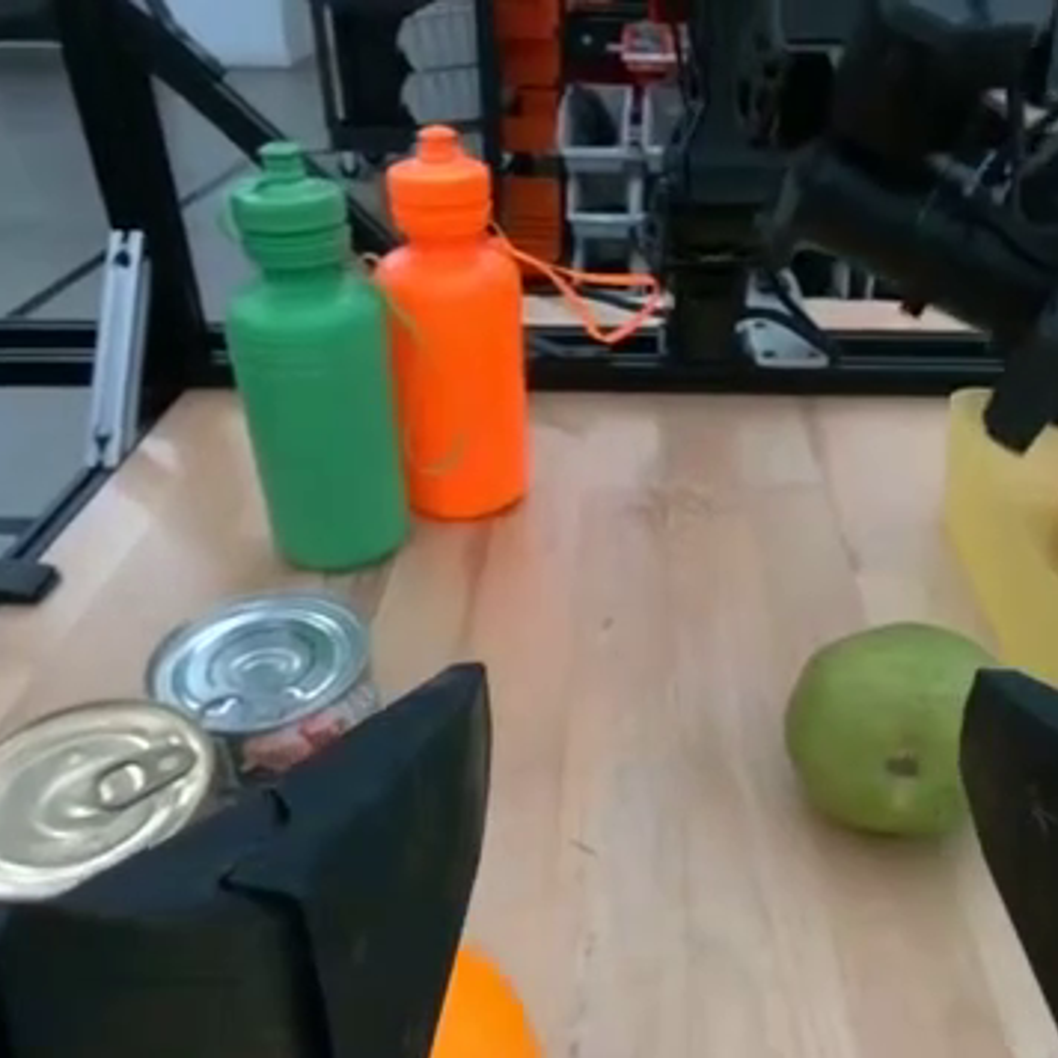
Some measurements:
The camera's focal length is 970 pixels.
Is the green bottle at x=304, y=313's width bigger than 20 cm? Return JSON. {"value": false}
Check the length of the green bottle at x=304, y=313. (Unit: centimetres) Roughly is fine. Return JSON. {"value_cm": 19}
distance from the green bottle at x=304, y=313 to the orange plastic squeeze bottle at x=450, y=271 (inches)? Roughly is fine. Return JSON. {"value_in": 3}
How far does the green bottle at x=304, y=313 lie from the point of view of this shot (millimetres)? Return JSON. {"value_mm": 416}
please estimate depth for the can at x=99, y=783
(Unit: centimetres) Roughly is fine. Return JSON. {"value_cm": 31}
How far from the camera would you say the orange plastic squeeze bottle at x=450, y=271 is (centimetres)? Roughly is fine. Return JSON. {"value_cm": 46}
